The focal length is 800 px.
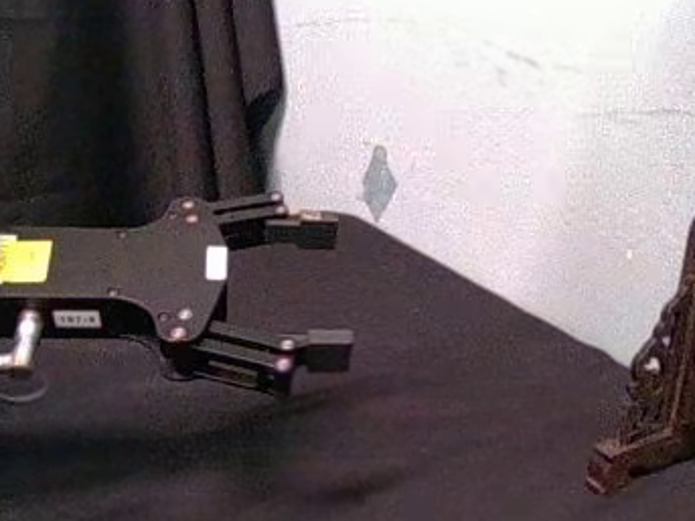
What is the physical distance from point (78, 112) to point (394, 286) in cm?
46.0

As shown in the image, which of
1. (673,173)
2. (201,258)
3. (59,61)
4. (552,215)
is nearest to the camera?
(201,258)

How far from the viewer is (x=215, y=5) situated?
0.928 metres

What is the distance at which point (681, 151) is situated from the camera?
45.5 centimetres

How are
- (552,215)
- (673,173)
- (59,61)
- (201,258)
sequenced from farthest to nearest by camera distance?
(59,61), (552,215), (673,173), (201,258)

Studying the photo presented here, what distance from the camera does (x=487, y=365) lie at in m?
0.523

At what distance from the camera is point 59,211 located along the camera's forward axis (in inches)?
36.51

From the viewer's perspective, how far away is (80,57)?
0.901 metres

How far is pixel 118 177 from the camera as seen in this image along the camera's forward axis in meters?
0.957

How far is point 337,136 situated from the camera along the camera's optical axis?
86.0 centimetres

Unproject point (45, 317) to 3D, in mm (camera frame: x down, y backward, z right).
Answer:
(23, -324, -120)

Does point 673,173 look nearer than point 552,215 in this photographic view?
Yes

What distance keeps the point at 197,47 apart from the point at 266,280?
0.379 m

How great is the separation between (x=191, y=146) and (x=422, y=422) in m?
0.587

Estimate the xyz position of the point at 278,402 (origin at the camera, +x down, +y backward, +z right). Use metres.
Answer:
(0.088, -0.489, -0.042)

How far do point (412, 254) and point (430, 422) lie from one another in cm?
28.9

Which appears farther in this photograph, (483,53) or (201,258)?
(483,53)

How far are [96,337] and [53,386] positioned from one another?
21.1 cm

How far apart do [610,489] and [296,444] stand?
0.171 m

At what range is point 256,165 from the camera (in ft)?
3.355

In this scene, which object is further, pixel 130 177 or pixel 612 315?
pixel 130 177

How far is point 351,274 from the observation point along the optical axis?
0.685m

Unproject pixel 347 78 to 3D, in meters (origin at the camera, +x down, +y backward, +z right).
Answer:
(-0.180, -0.816, 0.001)
